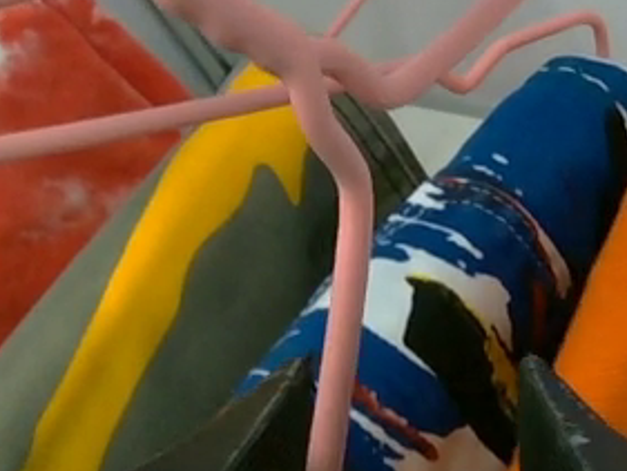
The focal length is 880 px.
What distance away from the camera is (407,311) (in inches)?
8.86

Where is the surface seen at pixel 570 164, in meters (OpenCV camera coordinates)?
(0.076, -0.021, 0.252)

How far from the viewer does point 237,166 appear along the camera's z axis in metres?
0.277

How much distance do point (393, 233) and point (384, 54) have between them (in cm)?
47.1

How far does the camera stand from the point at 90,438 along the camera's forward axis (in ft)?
0.835

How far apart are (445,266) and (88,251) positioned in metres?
0.110

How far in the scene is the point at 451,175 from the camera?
0.252 meters

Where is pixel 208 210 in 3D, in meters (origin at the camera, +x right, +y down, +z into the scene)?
(-0.031, -0.007, 0.272)

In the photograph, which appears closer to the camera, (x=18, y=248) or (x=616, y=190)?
(x=616, y=190)

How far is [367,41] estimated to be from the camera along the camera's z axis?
0.692 m

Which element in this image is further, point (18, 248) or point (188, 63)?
point (188, 63)

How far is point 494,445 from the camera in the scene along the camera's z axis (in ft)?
0.803

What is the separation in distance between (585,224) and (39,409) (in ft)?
0.541

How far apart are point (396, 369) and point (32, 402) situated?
0.337 ft

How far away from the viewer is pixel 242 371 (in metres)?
0.280

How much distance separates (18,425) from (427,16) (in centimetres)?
45.8

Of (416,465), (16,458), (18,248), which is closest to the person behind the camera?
(416,465)

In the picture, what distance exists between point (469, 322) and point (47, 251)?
21.6cm

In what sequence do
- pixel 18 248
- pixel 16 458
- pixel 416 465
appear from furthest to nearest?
pixel 18 248 → pixel 16 458 → pixel 416 465

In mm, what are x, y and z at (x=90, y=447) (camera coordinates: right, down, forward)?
(-62, 60, 255)

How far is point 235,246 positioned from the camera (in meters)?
0.274

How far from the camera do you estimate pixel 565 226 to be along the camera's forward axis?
25.1cm

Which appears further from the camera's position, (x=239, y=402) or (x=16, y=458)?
(x=16, y=458)
